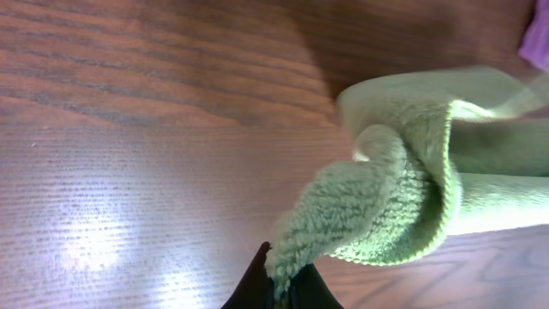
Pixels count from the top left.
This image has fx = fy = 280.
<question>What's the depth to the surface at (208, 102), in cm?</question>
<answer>21.2 centimetres</answer>
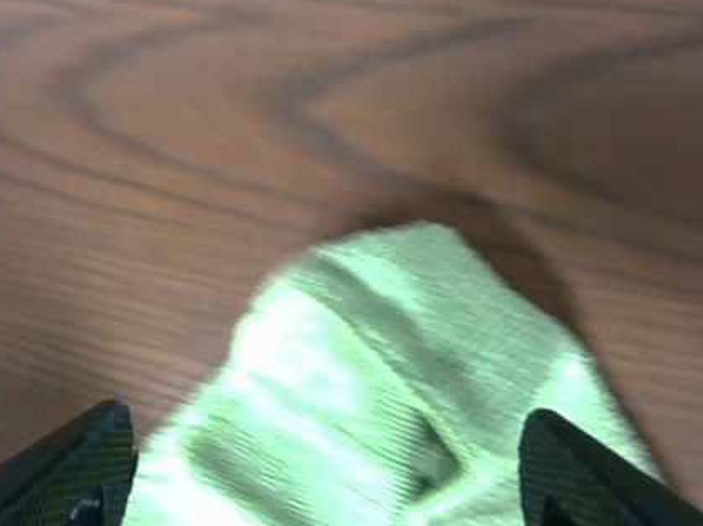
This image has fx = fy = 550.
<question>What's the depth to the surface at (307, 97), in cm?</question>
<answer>22.4 centimetres</answer>
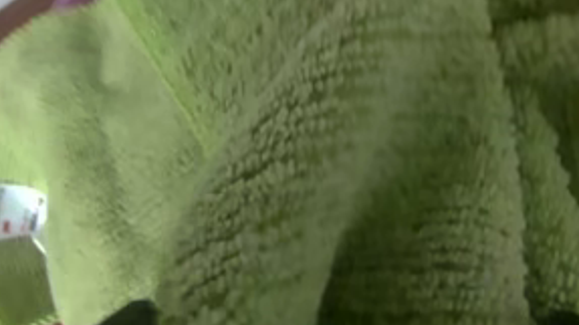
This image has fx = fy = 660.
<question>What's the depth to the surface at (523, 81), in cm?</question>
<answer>10.4 centimetres</answer>
